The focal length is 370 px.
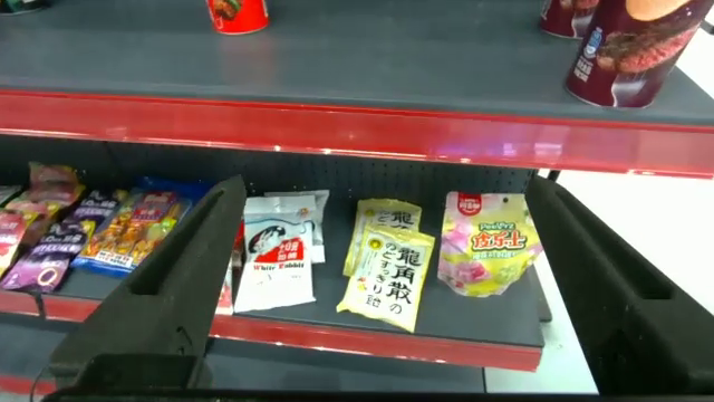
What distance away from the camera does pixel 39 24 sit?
47.4 cm

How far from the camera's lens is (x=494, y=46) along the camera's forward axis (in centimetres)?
38.2

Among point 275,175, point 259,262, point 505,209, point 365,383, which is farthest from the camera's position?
point 365,383

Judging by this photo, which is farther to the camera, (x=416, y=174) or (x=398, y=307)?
(x=416, y=174)

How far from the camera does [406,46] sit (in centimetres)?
38.6

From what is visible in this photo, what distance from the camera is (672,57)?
26.3 centimetres

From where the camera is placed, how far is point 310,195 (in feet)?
2.479

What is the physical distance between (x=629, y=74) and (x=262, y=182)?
68.2cm

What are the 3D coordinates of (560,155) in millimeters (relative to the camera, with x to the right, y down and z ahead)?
(162, -39, 298)

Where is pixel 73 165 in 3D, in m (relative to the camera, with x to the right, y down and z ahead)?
(-0.671, -0.089, 0.847)

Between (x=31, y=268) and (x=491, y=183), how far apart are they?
901 millimetres

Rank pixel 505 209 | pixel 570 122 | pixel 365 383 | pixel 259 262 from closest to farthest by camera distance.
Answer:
pixel 570 122
pixel 505 209
pixel 259 262
pixel 365 383

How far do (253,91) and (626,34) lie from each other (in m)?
0.283

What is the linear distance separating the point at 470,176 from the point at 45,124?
65.8cm

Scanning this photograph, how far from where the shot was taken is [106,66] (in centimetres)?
36.4

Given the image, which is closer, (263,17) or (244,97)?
(244,97)

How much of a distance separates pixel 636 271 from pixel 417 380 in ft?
3.185

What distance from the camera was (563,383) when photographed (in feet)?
3.354

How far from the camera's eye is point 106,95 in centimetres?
32.4

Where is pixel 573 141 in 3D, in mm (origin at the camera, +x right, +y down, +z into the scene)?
(170, -50, 292)

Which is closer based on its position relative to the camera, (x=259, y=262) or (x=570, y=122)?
(x=570, y=122)

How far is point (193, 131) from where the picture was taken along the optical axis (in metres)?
0.321

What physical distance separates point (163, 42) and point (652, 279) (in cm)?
48.4
